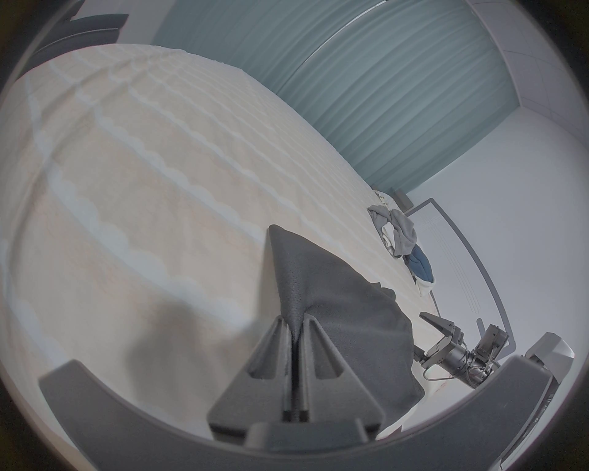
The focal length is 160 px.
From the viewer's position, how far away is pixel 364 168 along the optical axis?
4.851 feet

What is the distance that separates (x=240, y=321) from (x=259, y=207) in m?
0.117

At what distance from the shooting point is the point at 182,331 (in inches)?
2.79

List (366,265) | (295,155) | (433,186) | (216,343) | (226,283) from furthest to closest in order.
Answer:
(433,186), (295,155), (366,265), (226,283), (216,343)

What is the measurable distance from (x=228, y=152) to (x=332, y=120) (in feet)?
4.714

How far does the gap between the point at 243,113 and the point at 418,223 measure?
5.357ft

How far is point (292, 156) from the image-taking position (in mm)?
333

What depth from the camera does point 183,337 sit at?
0.069 meters

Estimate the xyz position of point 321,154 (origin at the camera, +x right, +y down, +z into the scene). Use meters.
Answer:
(0.111, -0.320, 0.579)

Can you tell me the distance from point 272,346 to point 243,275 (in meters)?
0.067

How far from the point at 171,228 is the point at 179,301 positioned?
0.168ft

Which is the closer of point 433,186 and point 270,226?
point 270,226

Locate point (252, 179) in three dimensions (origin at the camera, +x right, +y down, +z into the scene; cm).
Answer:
(-5.1, -7.0, 18.9)

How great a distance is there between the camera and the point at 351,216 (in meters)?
0.394

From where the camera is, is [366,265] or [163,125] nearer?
[163,125]

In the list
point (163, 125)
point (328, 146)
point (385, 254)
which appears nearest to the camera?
point (163, 125)

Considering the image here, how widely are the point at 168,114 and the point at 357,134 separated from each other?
156.3cm

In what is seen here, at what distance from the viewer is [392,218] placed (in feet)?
1.898

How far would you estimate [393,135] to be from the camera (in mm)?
1198

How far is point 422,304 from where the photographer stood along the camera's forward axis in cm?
56.6

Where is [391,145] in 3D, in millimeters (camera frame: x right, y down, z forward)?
(965, -881, 1273)

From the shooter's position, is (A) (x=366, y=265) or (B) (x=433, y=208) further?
(B) (x=433, y=208)

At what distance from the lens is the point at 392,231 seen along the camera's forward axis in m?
0.519
